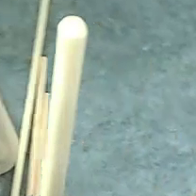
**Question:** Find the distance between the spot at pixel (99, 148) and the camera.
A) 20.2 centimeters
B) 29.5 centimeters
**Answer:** B

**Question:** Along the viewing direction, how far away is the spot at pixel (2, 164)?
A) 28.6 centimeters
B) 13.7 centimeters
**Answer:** A

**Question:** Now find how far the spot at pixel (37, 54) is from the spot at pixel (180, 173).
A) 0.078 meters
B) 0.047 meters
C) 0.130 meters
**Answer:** C

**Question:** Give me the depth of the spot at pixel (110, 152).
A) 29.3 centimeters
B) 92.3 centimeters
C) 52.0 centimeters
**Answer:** A

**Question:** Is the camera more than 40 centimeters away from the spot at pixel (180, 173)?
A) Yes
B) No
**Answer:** B

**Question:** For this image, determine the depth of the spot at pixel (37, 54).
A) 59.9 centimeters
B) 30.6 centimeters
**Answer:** B

